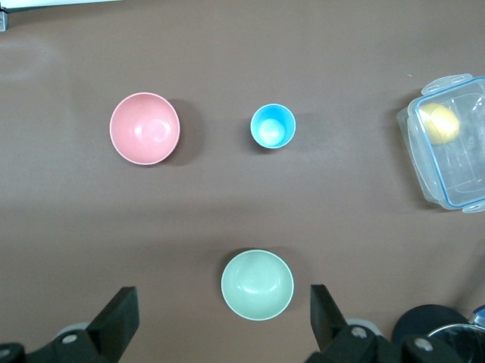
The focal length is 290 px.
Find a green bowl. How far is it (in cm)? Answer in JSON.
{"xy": [256, 283], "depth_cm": 59.3}
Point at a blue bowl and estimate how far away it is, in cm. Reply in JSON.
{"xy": [273, 124], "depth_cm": 55.6}
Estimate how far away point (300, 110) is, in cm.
56.8
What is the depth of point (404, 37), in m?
0.545
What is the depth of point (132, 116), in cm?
57.1
